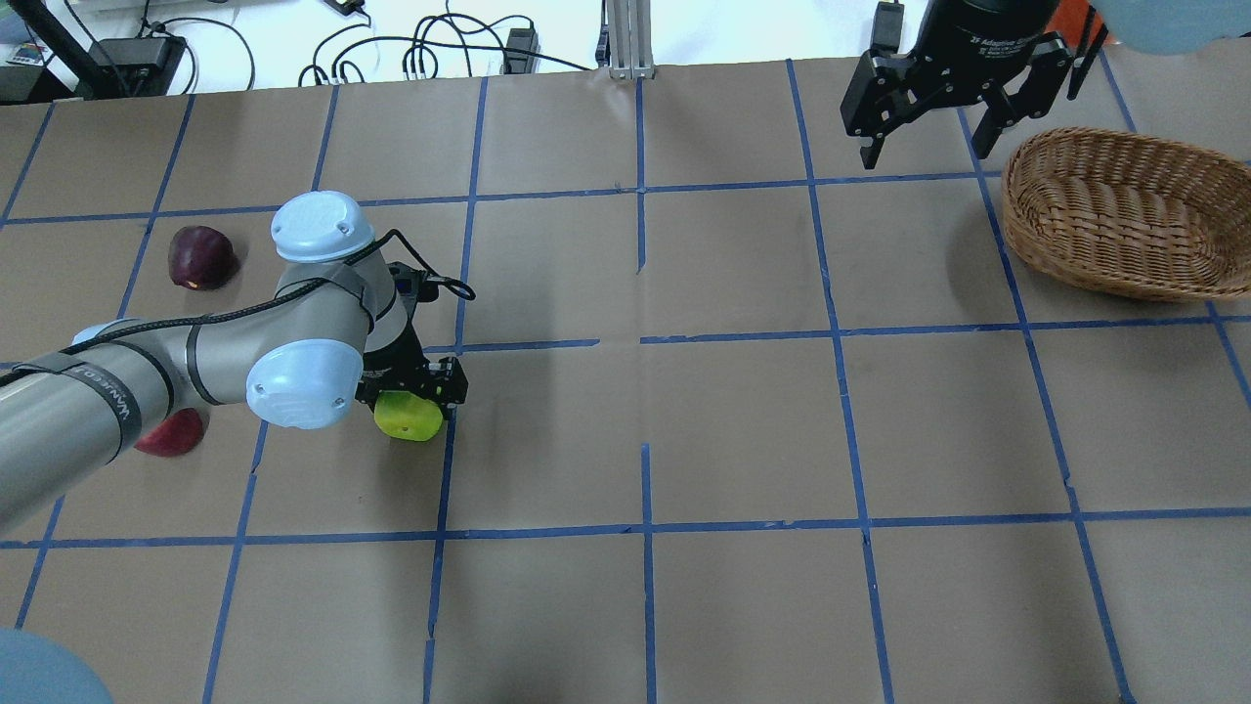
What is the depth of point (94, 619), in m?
0.777
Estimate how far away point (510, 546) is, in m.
0.783
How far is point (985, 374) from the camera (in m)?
0.838
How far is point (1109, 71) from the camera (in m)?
1.024
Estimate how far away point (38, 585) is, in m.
0.798
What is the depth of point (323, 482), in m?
0.830
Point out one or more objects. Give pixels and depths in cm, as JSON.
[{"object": "dark purple apple", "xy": [199, 257], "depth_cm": 91.2}, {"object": "aluminium frame post", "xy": [629, 21], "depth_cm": 96.7}, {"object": "wicker basket", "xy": [1138, 216], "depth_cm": 89.9}, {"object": "black cables bundle", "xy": [418, 49], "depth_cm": 118.6}]
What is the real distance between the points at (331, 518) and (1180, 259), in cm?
110.0
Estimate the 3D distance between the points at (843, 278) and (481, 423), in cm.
50.8
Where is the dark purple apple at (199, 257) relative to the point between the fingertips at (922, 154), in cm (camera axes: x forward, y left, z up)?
34.5, 81.6, -3.9
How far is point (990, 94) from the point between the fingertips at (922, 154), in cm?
8.5
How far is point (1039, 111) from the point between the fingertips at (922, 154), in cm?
8.6
